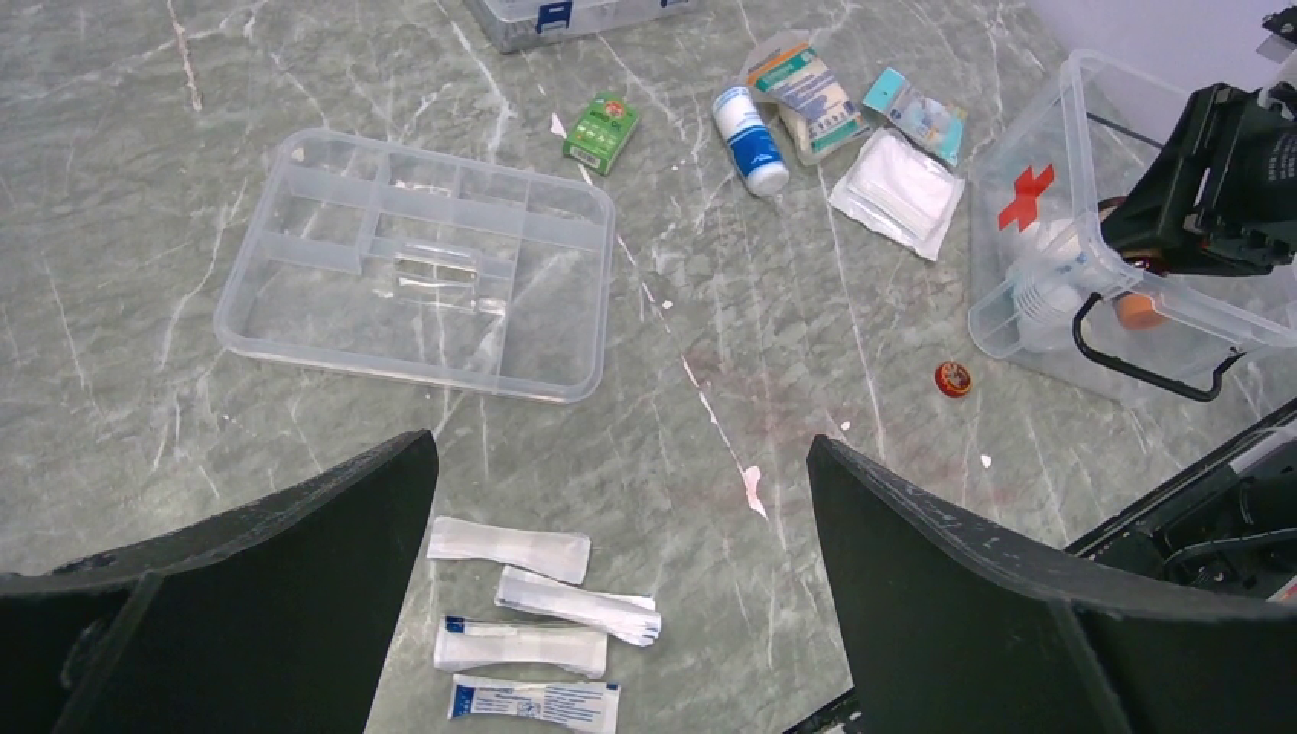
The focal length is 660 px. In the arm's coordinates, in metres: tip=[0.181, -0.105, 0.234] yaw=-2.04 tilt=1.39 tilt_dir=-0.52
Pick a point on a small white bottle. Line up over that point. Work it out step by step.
Small white bottle: pixel (741, 126)
Going straight down, the gripper lands at: (527, 597)
Gap right in the picture ~ 0.124 m
Gap up in the picture ~ 0.344 m
Picture right, in the arm's axes = (cos(yaw), sin(yaw)) = (cos(-2.04), sin(-2.04)) = (-0.452, -0.892)
Picture up, in the arm's axes = (-sin(yaw), cos(yaw)) = (0.892, -0.452)
Move = gap right * picture right + gap up * picture up = 0.124 * (-0.452, -0.892) + 0.344 * (0.892, -0.452) = (0.251, -0.266) m
New position = tip + move = (0.181, -0.105) + (0.251, -0.266) = (0.432, -0.371) m
Distance to move = sqrt(0.251**2 + (-0.266)**2) = 0.366 m
Lined up before moving (within 0.02 m)? 0.366 >= 0.02, so no
